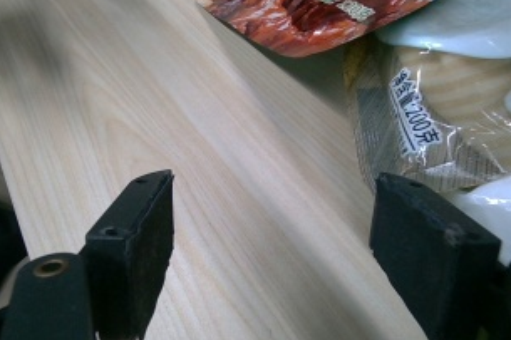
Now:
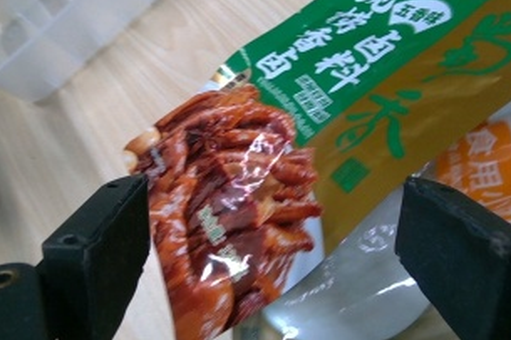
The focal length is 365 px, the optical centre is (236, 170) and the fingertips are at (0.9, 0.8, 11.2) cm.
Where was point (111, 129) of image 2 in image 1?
out of view
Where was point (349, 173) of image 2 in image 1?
out of view
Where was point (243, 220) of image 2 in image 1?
out of view
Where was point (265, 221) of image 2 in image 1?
out of view
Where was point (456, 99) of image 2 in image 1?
out of view
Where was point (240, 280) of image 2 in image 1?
[366, 19]
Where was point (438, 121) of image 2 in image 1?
out of view
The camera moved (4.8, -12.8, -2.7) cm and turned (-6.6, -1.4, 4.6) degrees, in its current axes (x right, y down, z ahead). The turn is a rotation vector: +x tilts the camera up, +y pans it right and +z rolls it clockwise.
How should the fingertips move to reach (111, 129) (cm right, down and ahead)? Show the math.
In image 1: out of view, so can't triangulate
Depth by eye ≈ 27.2 cm
Right of the camera = (x − centre x) × depth ÷ focal length = (111 − 236) × 27.2 ÷ 365 = -9.3 cm
Down from the camera = (y − centre y) × depth ÷ focal length = (129 − 170) × 27.2 ÷ 365 = -3.1 cm
Offset = (right, down, depth) − fingertips = (-9.3, -3.1, 27.2) − (0.9, 0.8, 11.2) = (-10.2, -3.9, 16.0) cm
Between the fingers? no
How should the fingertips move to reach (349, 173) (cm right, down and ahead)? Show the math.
In image 1: out of view, so can't triangulate
Depth by eye ≈ 15.6 cm
Right of the camera = (x − centre x) × depth ÷ focal length = (349 − 236) × 15.6 ÷ 365 = 4.8 cm
Down from the camera = (y − centre y) × depth ÷ focal length = (173 − 170) × 15.6 ÷ 365 = 0.1 cm
Offset = (right, down, depth) − fingertips = (4.8, 0.1, 15.6) − (0.9, 0.8, 11.2) = (3.9, -0.7, 4.4) cm
Between the fingers? no
